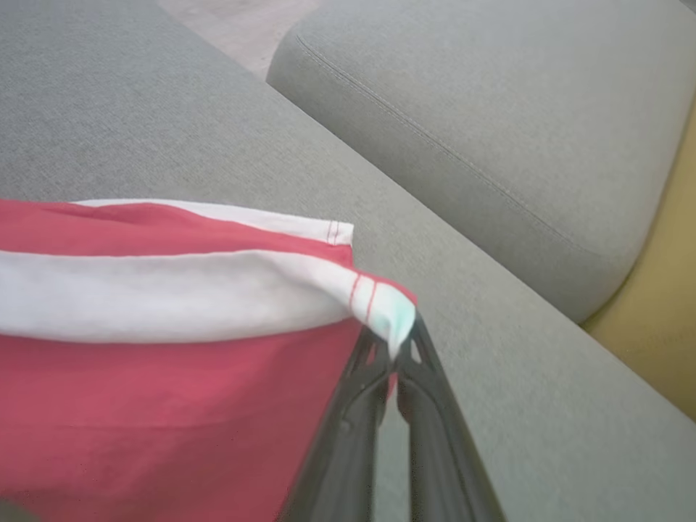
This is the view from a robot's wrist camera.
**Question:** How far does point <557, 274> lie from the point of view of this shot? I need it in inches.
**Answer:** The depth is 15.9 inches.

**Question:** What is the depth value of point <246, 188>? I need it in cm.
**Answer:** Estimated at 29.2 centimeters.

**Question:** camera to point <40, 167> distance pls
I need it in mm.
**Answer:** Estimated at 271 millimeters.

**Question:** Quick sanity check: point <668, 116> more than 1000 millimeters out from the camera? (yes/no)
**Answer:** No

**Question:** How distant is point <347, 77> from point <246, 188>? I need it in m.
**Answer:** Just about 0.263 meters.

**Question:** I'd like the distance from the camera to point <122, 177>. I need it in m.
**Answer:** That's 0.277 meters.

